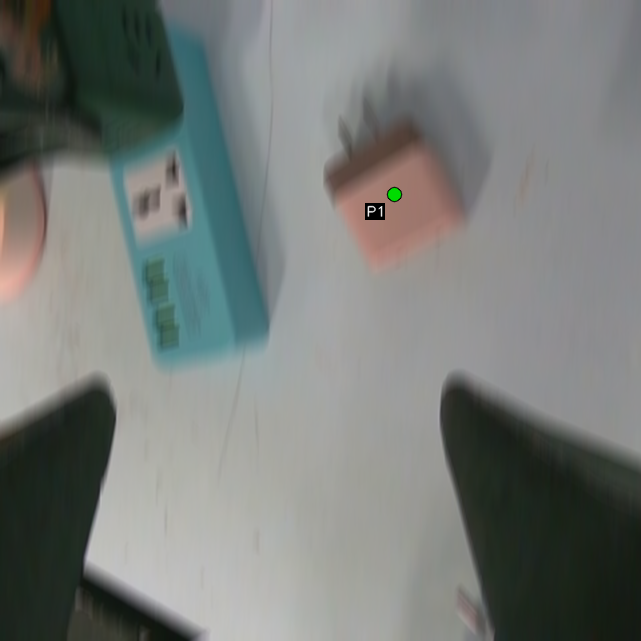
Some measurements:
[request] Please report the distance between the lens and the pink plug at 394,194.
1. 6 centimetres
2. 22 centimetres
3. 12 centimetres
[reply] 2.
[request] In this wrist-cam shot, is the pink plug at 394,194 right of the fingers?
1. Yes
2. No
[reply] 1.
